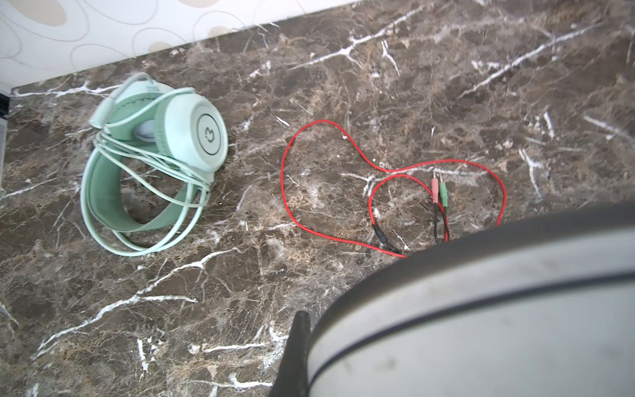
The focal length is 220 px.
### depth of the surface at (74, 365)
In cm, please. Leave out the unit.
30.1

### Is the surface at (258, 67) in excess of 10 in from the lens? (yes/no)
yes

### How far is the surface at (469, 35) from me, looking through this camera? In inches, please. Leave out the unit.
14.8

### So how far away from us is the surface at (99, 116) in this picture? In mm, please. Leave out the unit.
199

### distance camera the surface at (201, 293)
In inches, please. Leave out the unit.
12.3

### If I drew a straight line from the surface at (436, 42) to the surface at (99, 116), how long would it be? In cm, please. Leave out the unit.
47.2

